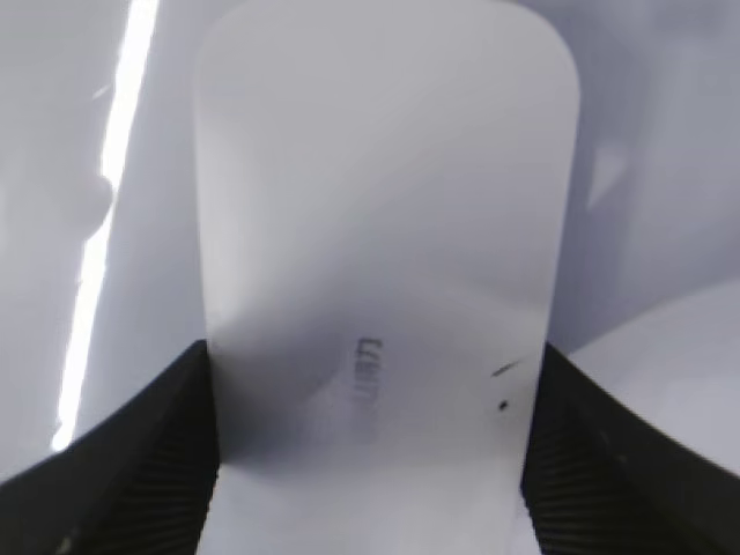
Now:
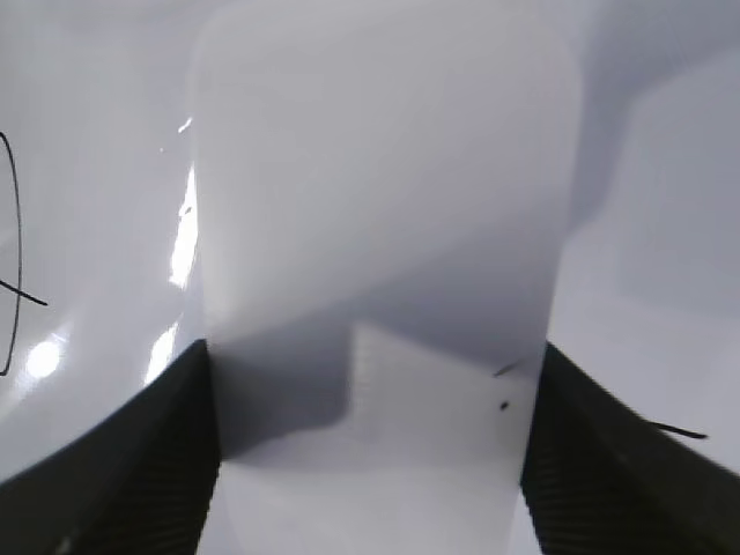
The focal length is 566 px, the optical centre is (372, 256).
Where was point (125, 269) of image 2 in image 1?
out of view
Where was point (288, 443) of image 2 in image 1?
moved
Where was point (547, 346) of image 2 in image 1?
on the gripper
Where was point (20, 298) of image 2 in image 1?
out of view
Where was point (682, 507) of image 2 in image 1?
on the gripper
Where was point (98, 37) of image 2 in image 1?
out of view
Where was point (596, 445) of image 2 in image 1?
on the gripper
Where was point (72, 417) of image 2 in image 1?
out of view
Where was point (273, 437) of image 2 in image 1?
moved
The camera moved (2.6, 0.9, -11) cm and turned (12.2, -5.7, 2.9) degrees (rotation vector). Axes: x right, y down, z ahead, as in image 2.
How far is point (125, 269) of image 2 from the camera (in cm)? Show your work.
In image 1: out of view, so can't triangulate
Estimated depth ≈ 26.4 cm
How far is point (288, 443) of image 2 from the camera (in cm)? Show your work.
In image 1: it moved, so can't triangulate
Estimated depth ≈ 10.6 cm
